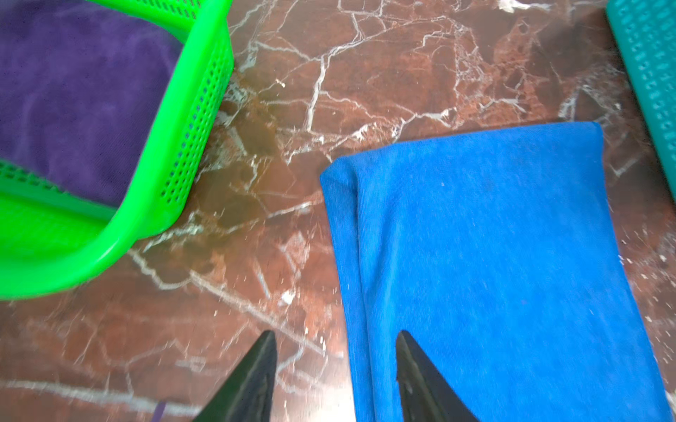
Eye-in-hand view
Could the fingertips reach the blue cloth located at x=475, y=245 only by traveling more than 8cm in a straight line?
a: Yes
b: No
Answer: a: Yes
Which sideways direction should the gripper take to stay clear of the green basket located at x=64, y=236?
a: right
b: left
Answer: a: right
gripper goes 20cm forward, fingertips short of the green basket located at x=64, y=236?
a: Yes
b: No
Answer: b: No
